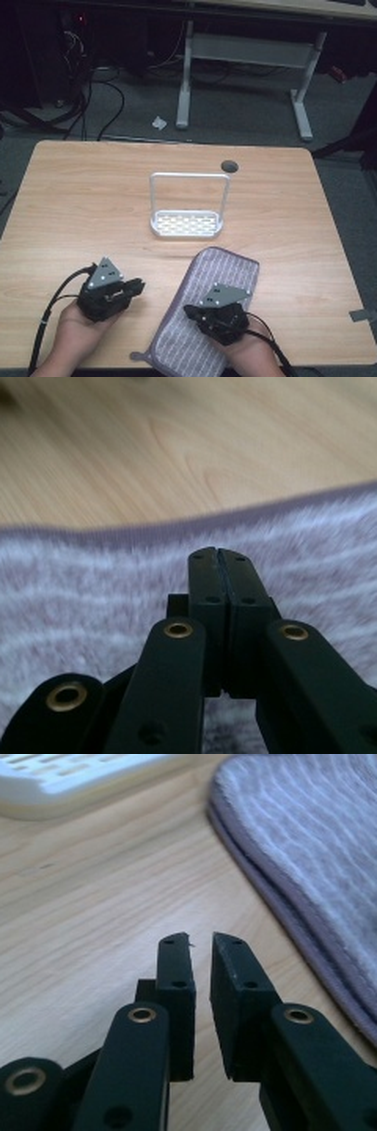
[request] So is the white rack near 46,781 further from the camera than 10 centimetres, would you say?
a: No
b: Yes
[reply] b
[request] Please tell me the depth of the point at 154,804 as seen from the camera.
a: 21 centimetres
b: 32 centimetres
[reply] a
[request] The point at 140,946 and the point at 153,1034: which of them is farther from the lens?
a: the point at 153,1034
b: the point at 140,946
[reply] b
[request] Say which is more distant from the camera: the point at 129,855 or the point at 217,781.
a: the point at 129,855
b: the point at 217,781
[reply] b
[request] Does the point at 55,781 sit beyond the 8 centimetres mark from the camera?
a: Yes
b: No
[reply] a
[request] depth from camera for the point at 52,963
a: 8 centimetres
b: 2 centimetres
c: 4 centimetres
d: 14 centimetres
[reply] d
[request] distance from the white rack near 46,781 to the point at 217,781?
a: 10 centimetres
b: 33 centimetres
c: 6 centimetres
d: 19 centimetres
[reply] a
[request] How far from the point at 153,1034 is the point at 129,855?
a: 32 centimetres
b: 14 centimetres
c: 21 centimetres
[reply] b
